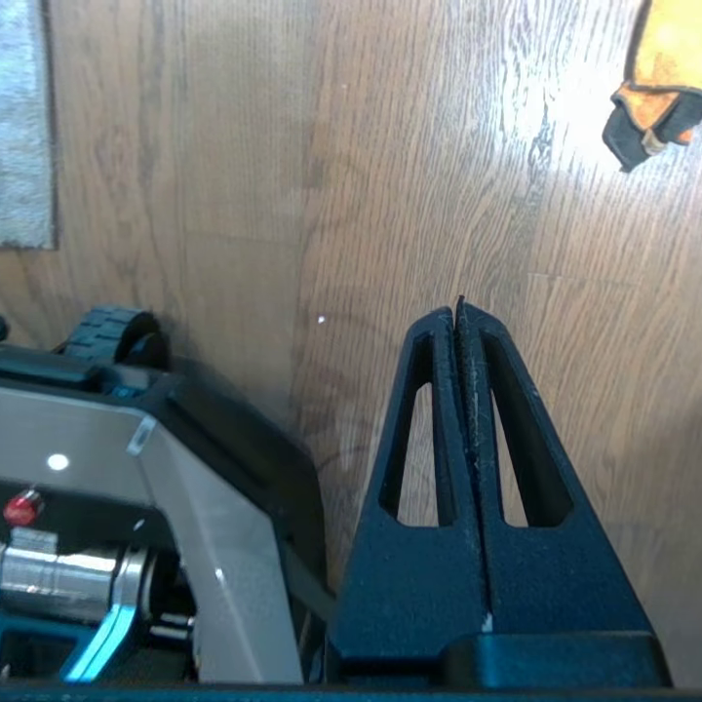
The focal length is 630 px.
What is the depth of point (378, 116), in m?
0.641
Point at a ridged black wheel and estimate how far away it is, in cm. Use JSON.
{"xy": [118, 337], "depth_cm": 63.3}
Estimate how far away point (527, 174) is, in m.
0.654
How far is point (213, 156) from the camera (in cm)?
66.7
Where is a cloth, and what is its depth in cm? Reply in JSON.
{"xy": [678, 91], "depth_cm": 58.0}
